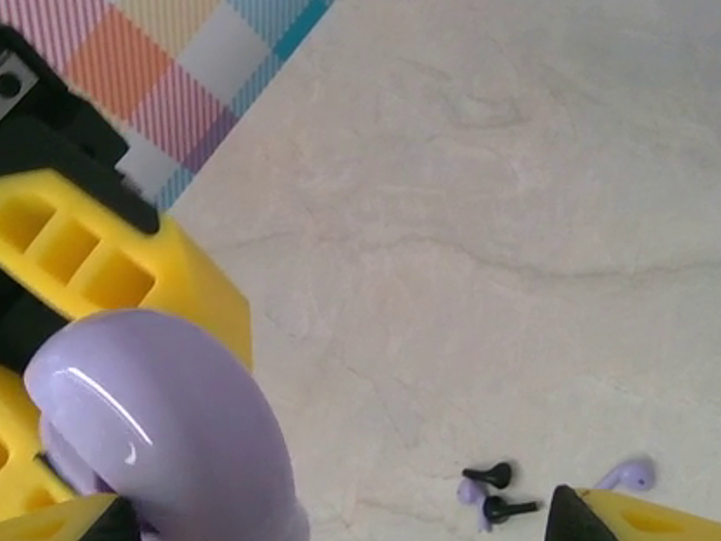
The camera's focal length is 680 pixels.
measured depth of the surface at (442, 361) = 0.479 m
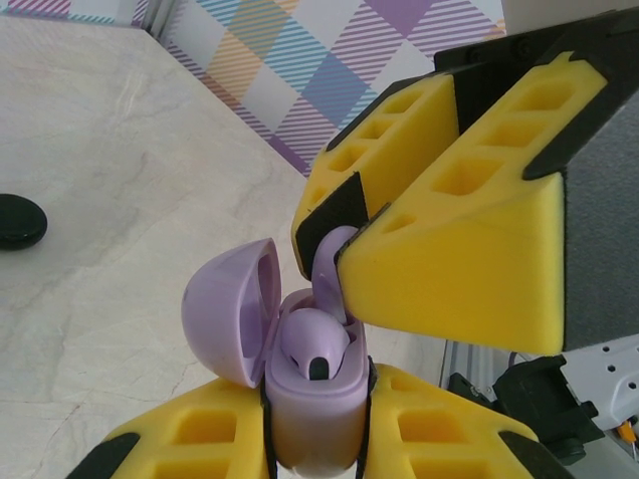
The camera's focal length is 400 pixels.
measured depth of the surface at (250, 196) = 0.533 m
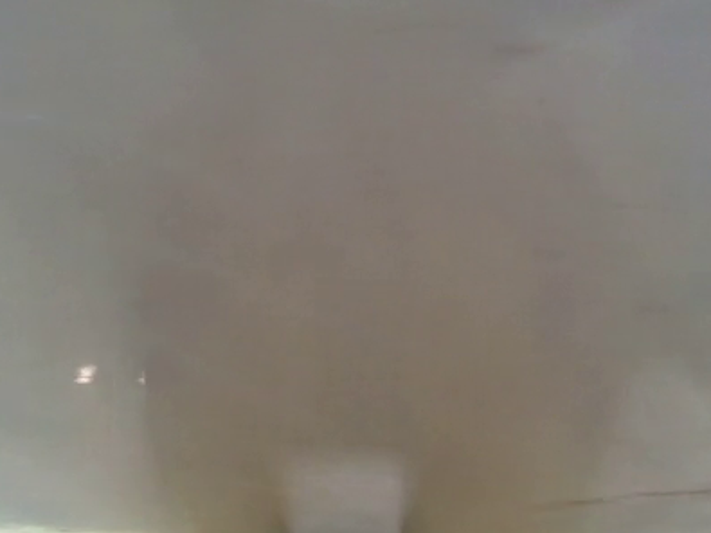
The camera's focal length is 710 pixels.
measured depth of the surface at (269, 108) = 0.064 m
